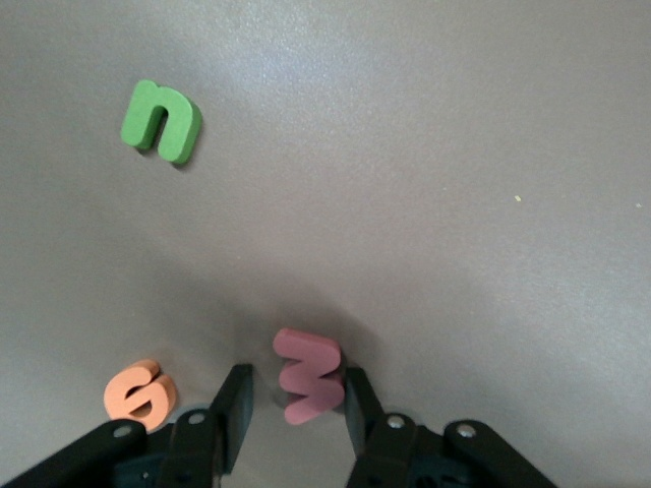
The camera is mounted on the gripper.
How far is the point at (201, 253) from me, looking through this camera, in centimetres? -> Maybe 15.1 centimetres.
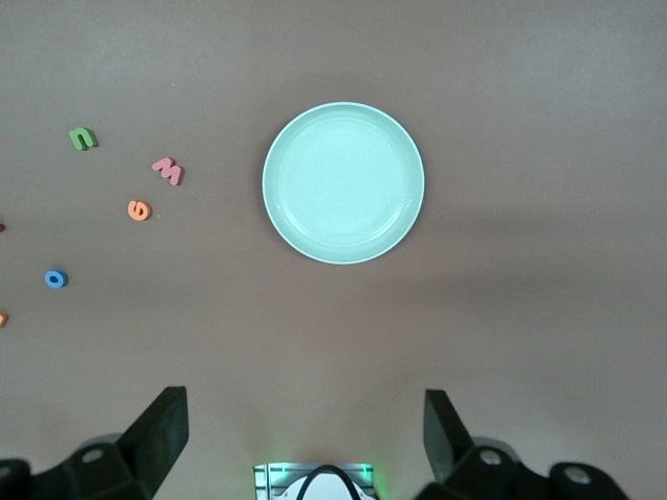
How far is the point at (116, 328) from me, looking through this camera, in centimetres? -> Maybe 57.9 centimetres.
